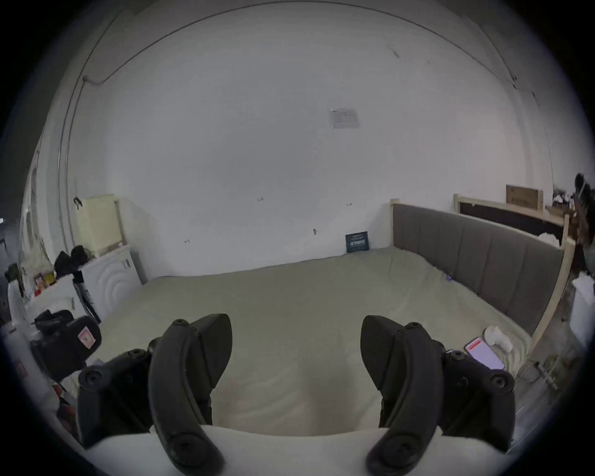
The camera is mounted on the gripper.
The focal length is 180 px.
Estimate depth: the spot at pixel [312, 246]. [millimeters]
1256
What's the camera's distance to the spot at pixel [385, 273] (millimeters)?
824
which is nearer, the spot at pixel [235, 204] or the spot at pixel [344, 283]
spot at pixel [344, 283]
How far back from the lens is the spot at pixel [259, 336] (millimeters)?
555
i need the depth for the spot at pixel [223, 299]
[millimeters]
832
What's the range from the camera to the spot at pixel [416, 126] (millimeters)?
1055
